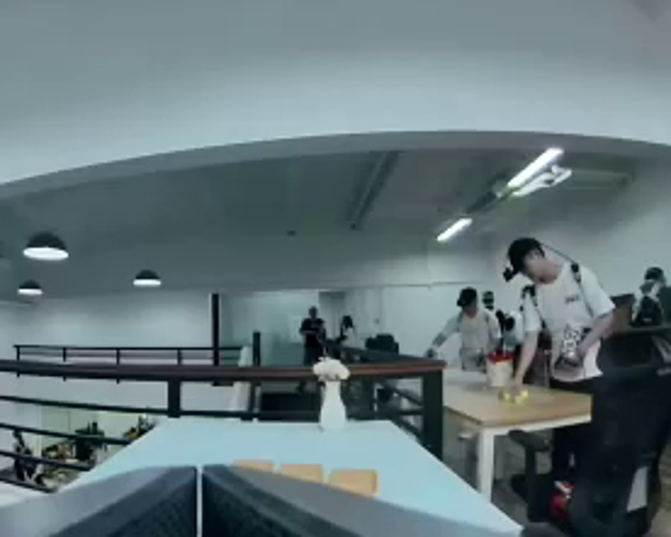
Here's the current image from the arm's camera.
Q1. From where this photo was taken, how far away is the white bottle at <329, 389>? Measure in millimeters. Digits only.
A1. 1458

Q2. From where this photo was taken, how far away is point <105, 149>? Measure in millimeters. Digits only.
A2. 1796

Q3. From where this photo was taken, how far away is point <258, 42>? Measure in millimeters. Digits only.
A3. 2042

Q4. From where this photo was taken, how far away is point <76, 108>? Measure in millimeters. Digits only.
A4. 1842

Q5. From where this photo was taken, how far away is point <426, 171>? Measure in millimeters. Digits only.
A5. 5622

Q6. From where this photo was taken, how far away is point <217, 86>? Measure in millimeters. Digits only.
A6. 1950

